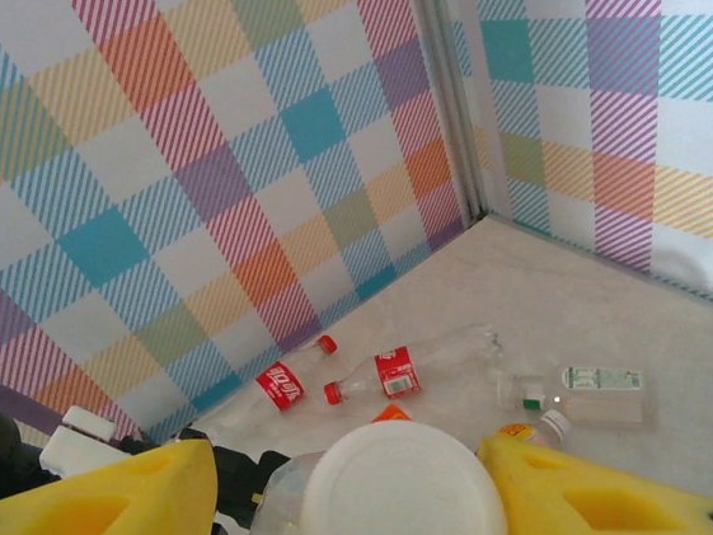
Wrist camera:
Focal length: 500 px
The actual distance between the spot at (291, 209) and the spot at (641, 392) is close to 53cm.
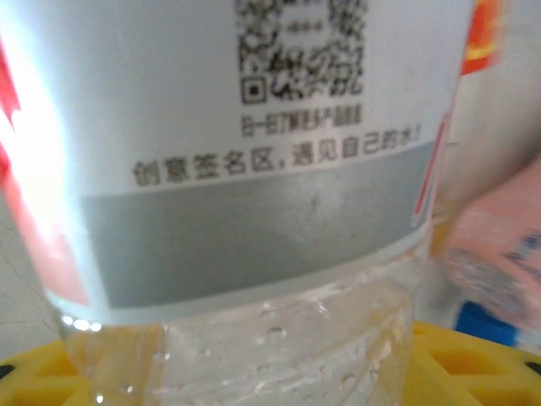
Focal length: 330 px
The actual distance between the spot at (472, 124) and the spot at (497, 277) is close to 8cm.
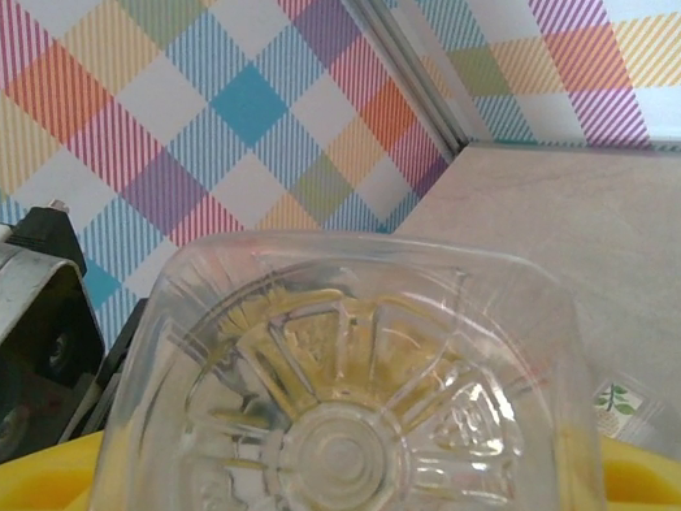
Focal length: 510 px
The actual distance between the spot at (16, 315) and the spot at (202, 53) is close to 66cm.
